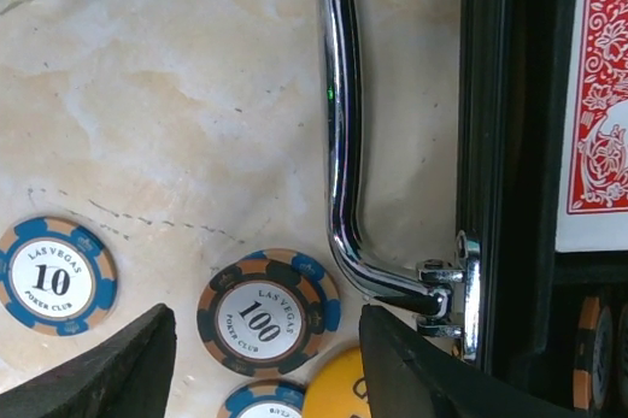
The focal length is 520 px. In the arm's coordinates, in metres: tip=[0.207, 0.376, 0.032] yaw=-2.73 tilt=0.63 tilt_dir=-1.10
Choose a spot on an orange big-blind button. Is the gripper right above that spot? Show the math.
Orange big-blind button: at (334, 413)
Where the gripper would land: (272, 297)
Error right in the picture ~ 0.021 m
Error up in the picture ~ -0.039 m
Picture right, in the arm's axes = (cos(yaw), sin(yaw)) = (cos(-2.73), sin(-2.73)) = (-0.916, -0.400)
Picture up, in the arm's axes = (-sin(yaw), cos(yaw)) = (0.400, -0.916)
Move = error right * picture right + error up * picture up = 0.021 * (-0.916, -0.400) + (-0.039) * (0.400, -0.916) = (-0.035, 0.027) m
Goal = tip + move = (0.207, 0.376) + (-0.035, 0.027) = (0.172, 0.403) m
Distance to move = sqrt((-0.035)**2 + 0.027**2) = 0.044 m
Lined up (within 0.02 m)? 0.044 >= 0.02, so no
